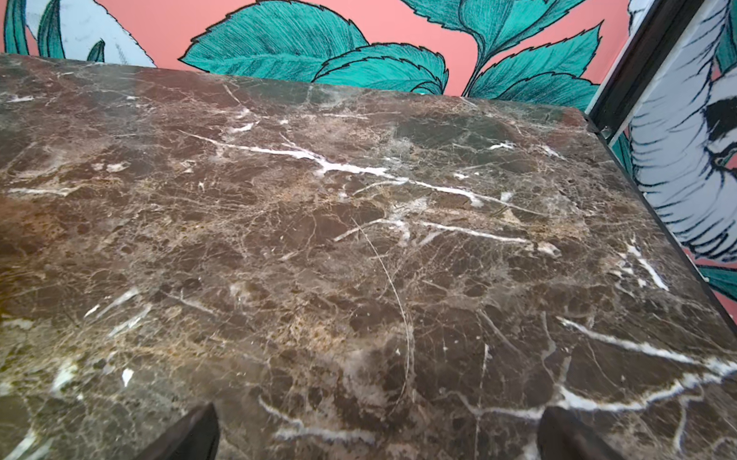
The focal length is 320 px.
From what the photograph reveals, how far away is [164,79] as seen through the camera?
0.358 m

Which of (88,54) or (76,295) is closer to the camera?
(76,295)

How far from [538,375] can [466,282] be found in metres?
0.062

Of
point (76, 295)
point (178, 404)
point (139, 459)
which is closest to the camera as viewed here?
point (139, 459)

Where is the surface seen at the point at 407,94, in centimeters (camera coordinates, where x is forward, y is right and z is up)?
(36.6, 4.4, 14.4)

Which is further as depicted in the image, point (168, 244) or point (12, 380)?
point (168, 244)

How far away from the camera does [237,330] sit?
0.179 metres

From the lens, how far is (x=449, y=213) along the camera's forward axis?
0.246m

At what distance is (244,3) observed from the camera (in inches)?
14.20

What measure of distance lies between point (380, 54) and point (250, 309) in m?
0.319

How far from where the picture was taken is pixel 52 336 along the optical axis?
0.173 metres

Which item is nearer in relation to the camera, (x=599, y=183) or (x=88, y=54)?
(x=599, y=183)

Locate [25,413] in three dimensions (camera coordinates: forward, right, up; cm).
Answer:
(15.0, -15.9, -7.9)

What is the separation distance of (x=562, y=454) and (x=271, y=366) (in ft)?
0.439

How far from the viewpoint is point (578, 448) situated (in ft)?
0.247

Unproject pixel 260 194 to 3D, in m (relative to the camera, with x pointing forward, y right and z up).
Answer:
(0.249, -0.083, 0.025)

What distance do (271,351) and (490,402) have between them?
117 mm

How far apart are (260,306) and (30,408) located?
10.8 cm

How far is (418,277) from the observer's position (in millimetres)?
207

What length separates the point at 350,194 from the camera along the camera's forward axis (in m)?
0.254

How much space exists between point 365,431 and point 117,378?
0.126 metres

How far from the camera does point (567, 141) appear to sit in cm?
32.3

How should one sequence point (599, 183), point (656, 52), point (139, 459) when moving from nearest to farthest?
1. point (139, 459)
2. point (599, 183)
3. point (656, 52)
